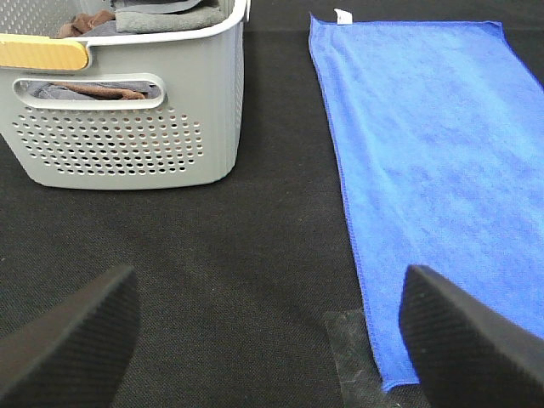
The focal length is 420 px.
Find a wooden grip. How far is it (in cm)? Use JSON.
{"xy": [42, 53], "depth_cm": 31.2}
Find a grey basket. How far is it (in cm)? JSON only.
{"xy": [127, 127], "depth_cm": 39.1}
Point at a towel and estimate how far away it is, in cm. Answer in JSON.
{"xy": [433, 161], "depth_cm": 51.0}
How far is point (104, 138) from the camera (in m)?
0.396
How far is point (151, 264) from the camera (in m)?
0.406
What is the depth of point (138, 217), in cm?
44.3
